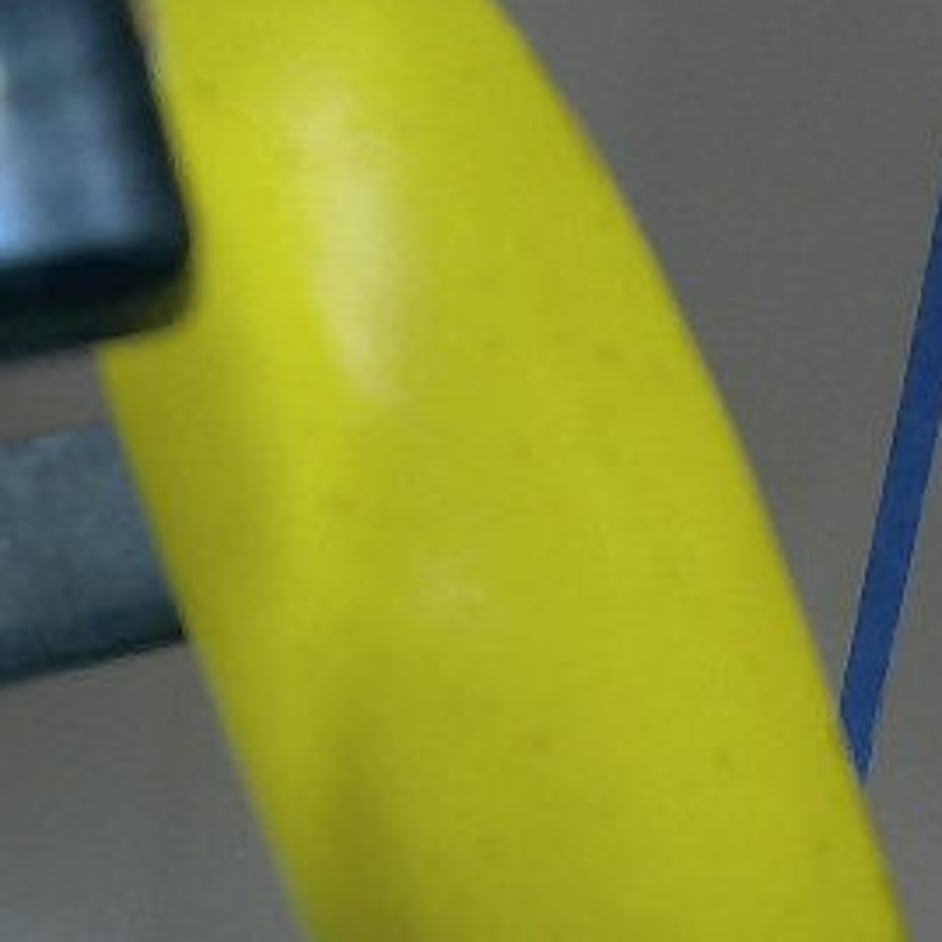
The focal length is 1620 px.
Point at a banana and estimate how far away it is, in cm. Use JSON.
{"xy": [474, 565], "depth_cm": 8.9}
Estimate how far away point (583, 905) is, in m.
0.09
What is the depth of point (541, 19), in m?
0.39
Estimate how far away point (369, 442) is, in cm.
9.0
